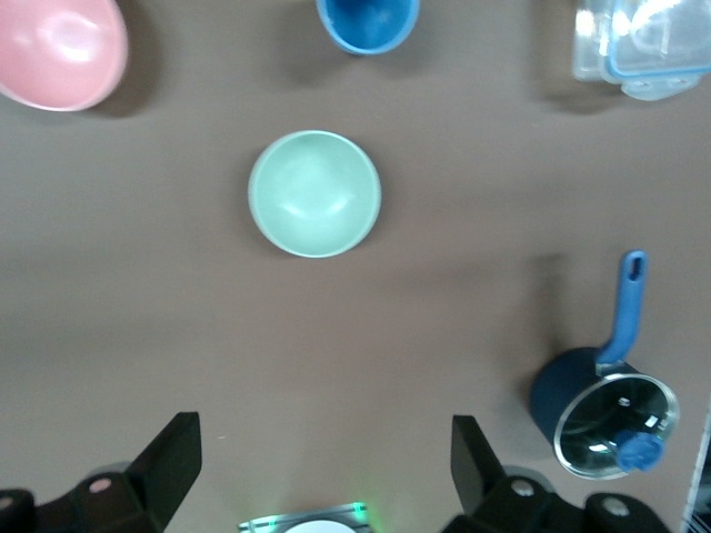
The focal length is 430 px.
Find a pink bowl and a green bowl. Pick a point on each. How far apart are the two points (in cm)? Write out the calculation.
Pink bowl: pixel (62, 47), depth ≈ 42.8 cm
Green bowl: pixel (314, 183), depth ≈ 50.2 cm
Difference across the image ≈ 27.6 cm
Depth difference = 50.2 − 42.8 = 7.4 cm
Straight-line distance = √(difference across the image² + depth difference²) = √(27.6² + 7.4²) = 28.6 cm
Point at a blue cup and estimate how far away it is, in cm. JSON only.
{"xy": [363, 27], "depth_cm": 45.7}
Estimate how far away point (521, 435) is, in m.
0.667
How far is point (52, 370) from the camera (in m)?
0.542
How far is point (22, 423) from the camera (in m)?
0.560
